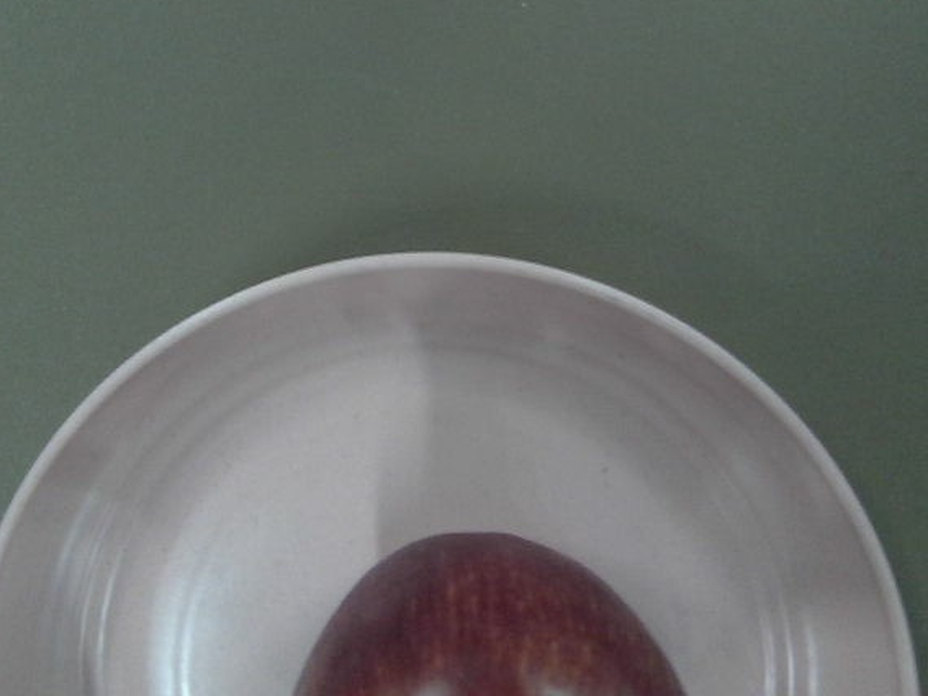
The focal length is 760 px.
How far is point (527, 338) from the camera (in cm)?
16.9
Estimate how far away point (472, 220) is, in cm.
18.1
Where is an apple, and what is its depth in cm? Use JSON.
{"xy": [464, 613], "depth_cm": 12.2}
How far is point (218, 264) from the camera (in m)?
0.184
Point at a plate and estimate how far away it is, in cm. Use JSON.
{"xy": [355, 408], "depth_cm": 17.8}
